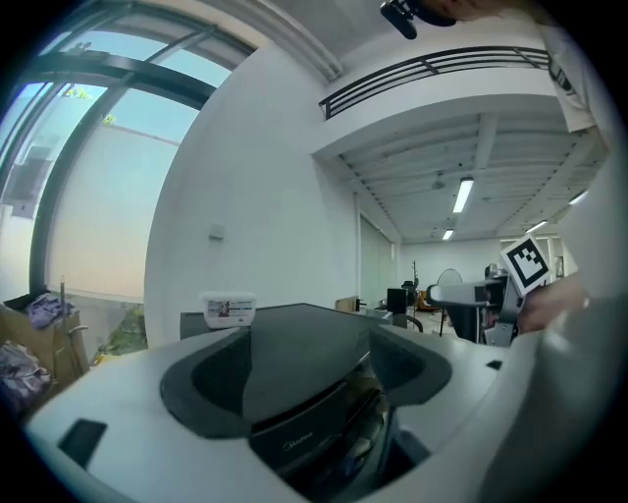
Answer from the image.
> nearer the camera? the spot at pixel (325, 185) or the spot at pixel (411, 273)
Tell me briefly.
The spot at pixel (325, 185) is nearer the lens.
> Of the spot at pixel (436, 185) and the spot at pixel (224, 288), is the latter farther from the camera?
no
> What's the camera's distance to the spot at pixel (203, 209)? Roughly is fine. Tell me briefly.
Around 0.8 m.
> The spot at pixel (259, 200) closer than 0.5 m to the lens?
no
